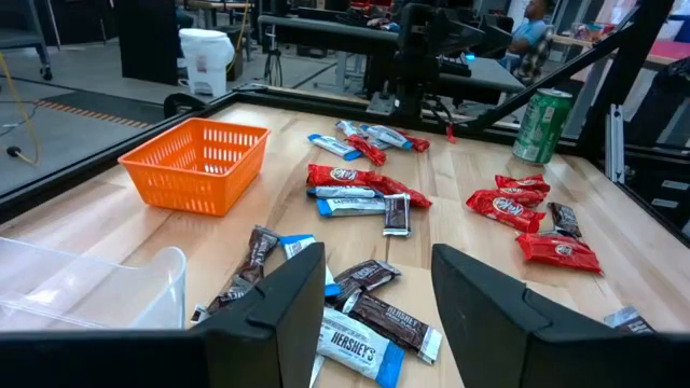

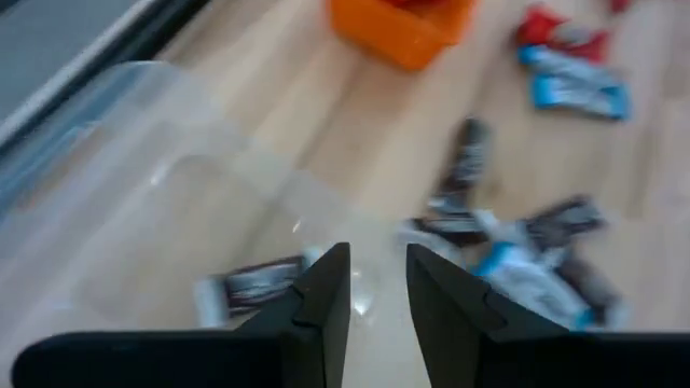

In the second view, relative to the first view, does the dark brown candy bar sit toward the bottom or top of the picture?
top
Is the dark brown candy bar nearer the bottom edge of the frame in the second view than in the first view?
no
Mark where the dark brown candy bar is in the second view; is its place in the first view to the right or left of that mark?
left
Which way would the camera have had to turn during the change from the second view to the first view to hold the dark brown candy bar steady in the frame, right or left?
left
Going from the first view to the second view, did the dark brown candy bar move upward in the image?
yes
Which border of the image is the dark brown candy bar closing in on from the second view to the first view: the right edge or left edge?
left edge
